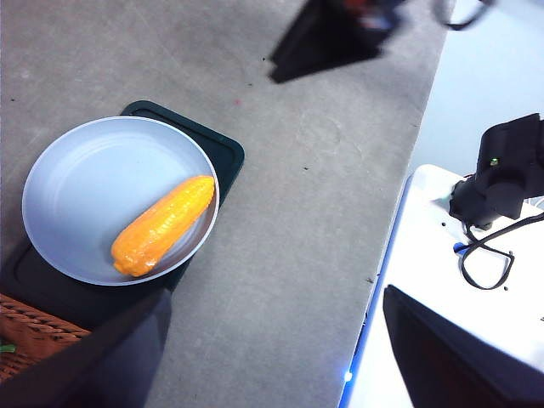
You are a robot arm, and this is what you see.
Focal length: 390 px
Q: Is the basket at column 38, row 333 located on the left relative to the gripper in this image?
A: yes
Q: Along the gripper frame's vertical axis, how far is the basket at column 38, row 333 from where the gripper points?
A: 6.0 inches down
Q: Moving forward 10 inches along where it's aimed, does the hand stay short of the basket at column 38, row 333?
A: no
